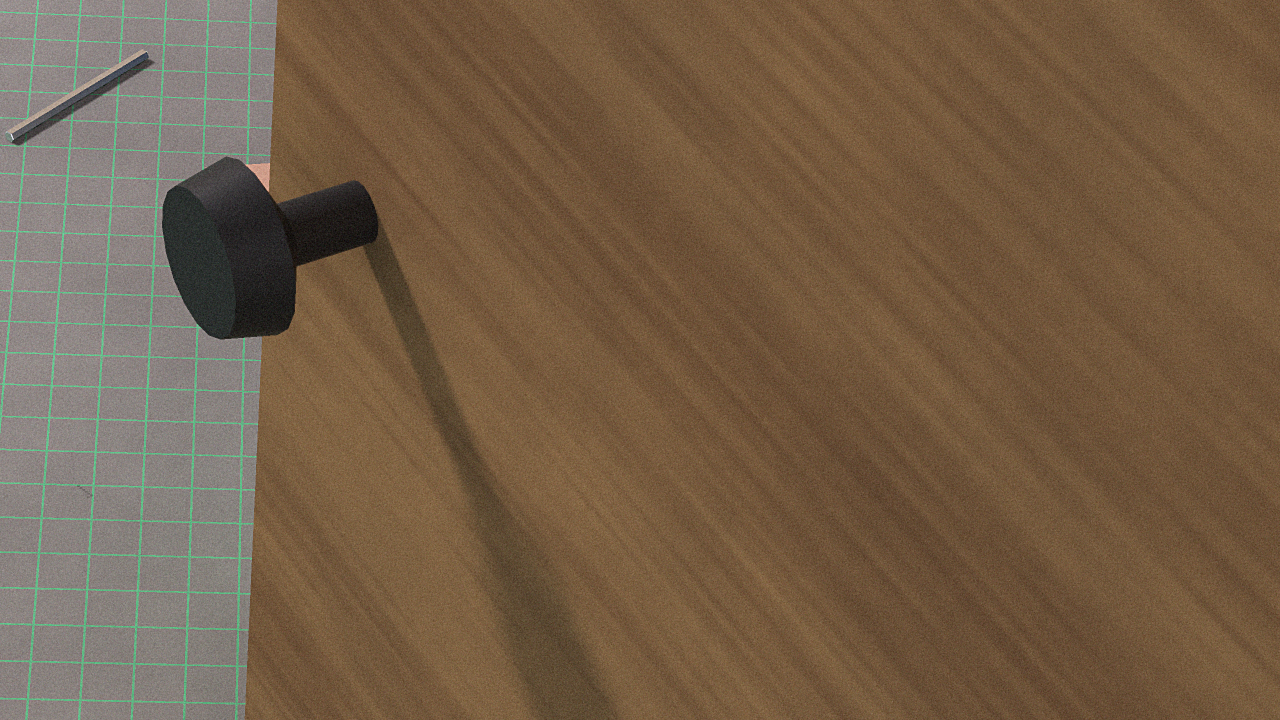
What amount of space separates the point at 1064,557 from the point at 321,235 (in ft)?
0.56

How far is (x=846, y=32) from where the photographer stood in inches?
17.62

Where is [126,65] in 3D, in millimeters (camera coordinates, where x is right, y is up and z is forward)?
(-148, 85, 1095)

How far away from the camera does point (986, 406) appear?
1.461 feet

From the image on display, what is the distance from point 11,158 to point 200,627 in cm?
18.9

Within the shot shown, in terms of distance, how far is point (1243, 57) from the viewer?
1.262 feet

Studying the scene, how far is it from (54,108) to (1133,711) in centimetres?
68.6

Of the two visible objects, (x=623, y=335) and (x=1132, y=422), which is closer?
(x=1132, y=422)

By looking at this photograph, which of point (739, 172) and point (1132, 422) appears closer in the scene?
point (1132, 422)

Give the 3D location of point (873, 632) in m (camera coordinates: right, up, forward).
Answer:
(0.030, -0.035, 0.484)

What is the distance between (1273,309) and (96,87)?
0.73 m

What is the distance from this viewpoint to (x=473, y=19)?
53.0 cm

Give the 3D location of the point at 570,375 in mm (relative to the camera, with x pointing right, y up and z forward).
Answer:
(-10, -2, 537)

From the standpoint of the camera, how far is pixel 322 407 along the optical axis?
0.62 m

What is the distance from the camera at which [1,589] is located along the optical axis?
93.8 centimetres

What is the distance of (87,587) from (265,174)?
0.15 metres

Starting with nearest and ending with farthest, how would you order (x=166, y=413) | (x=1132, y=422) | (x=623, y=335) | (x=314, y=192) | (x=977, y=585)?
(x=1132, y=422)
(x=977, y=585)
(x=623, y=335)
(x=314, y=192)
(x=166, y=413)

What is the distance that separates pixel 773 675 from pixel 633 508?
36 mm

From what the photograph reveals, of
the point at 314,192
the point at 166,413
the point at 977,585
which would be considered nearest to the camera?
the point at 977,585

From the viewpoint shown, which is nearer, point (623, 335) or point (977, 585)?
point (977, 585)

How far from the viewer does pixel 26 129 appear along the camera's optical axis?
1070 mm

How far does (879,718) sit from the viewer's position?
48.9cm

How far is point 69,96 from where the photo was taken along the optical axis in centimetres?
108.2
